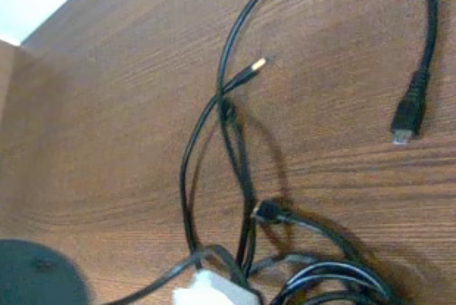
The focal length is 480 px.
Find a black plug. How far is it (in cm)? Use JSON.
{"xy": [411, 109], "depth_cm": 28.7}
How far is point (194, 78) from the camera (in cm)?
48.1
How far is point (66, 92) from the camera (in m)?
0.745
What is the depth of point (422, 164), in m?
0.279
